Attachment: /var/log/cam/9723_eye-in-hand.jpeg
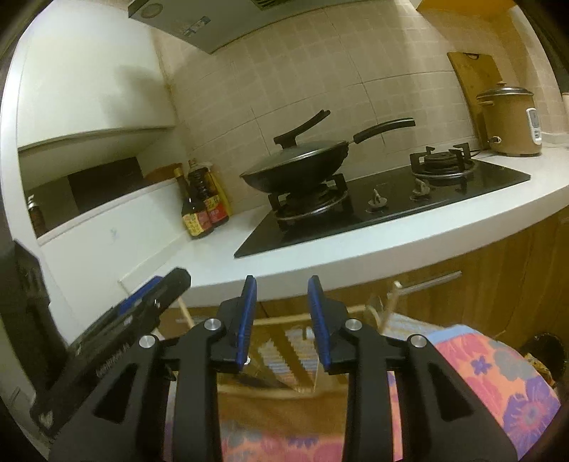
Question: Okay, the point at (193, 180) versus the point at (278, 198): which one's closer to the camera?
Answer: the point at (278, 198)

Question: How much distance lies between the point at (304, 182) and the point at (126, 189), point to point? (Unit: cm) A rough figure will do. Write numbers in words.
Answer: ninety centimetres

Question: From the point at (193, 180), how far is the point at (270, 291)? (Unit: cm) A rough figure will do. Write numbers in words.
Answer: sixty-three centimetres

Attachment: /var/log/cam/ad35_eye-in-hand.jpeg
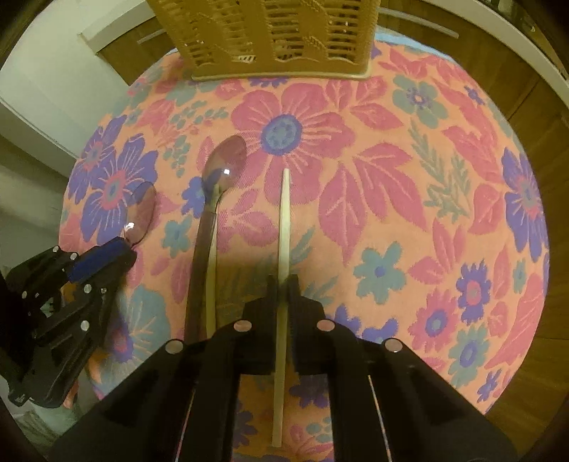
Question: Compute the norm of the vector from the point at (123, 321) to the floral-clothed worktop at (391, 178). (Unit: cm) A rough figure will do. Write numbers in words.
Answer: twenty-four centimetres

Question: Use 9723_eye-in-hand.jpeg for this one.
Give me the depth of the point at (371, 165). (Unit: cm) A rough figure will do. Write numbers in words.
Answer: seventy-eight centimetres

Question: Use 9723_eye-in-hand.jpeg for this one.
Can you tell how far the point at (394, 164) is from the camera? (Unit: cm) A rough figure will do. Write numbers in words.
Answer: seventy-six centimetres

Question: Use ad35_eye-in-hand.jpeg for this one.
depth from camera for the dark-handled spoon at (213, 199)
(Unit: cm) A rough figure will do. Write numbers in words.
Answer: fifteen centimetres

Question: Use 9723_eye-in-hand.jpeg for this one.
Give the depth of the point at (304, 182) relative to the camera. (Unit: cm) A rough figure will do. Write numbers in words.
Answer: fifty-three centimetres

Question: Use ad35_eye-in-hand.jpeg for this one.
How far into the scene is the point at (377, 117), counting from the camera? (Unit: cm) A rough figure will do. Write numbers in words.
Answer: fourteen centimetres

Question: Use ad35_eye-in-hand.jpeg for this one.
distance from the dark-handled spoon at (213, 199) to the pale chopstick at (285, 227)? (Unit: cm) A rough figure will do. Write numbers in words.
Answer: five centimetres

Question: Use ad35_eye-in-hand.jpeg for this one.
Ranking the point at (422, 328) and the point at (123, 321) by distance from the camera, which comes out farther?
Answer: the point at (123, 321)

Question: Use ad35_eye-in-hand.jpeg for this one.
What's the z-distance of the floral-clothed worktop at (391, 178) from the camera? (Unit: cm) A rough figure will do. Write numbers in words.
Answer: thirteen centimetres

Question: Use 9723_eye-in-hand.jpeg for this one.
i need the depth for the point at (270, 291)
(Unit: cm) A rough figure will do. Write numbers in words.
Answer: thirty-five centimetres

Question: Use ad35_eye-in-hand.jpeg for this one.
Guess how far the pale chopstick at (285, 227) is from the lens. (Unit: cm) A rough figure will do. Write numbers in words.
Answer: thirteen centimetres

